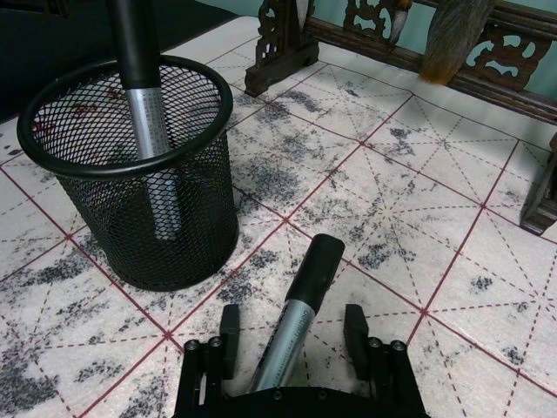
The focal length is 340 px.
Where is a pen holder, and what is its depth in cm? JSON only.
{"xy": [74, 130], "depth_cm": 17.6}
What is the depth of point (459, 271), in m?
0.207
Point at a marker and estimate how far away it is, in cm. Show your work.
Position in the image: (314, 278)
Edges: (282, 310), (311, 323)
Size in pixels = sqrt((311 - 282)**2 + (323 - 310)**2) = 32 px
Physical size ~ 1.6 cm
Depth = focal length * physical size / size in pixels = 340 * 1.6 / 32 = 17.0 cm
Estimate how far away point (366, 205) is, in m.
0.239
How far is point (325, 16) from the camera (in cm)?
36.8
